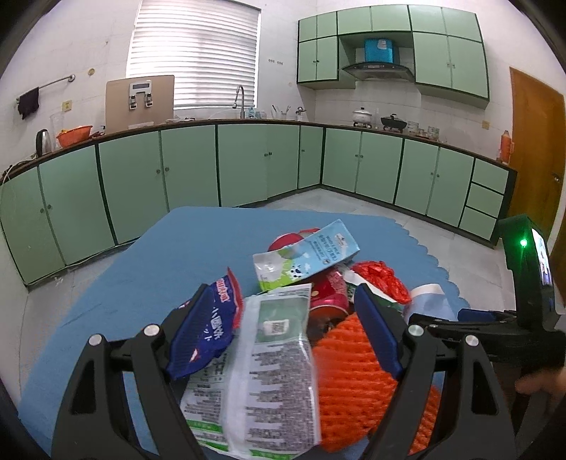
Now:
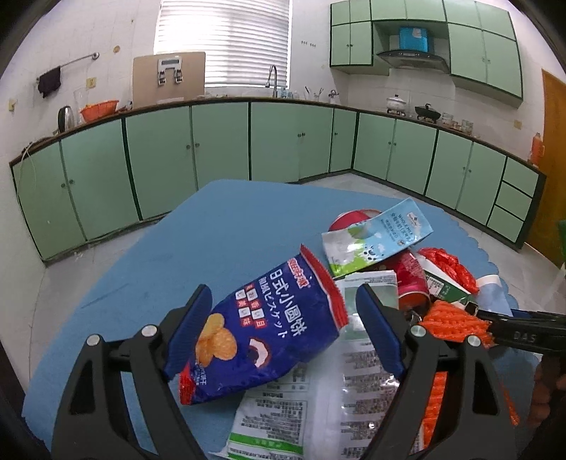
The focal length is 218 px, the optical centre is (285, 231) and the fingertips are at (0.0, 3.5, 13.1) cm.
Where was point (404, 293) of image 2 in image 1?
[315, 306]
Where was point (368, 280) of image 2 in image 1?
[282, 294]
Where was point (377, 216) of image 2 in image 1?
[306, 238]
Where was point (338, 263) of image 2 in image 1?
[266, 280]
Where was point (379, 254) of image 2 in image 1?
[304, 272]
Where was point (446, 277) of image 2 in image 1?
[374, 290]
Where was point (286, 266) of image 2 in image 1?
[215, 285]
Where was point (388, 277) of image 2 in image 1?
[301, 290]
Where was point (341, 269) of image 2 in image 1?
[268, 285]
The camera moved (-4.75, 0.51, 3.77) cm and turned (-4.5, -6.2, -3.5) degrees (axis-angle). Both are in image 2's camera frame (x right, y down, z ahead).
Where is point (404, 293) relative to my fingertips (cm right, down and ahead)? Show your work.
In image 1: (315, 306)
Lens distortion: too large to triangulate
Depth ≈ 15.0 cm
Right of the camera ≈ 9.5 cm
Down from the camera ≈ 5.0 cm
Offset = (right, down, depth) - fingertips = (9.5, 5.0, 15.0) - (0.0, 3.5, 13.1) = (9.5, 1.5, 1.9) cm
Is that point where the fingertips would close? no
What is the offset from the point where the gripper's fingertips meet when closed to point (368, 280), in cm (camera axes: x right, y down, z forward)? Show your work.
In image 1: (282, 294)
Lens distortion: too large to triangulate
Depth ≈ 16.0 cm
Right of the camera ≈ 6.6 cm
Down from the camera ≈ 3.9 cm
Offset = (right, down, depth) - fingertips = (6.6, 3.9, 16.0) - (0.0, 3.5, 13.1) = (6.6, 0.4, 2.9) cm
Is that point where the fingertips would close? no
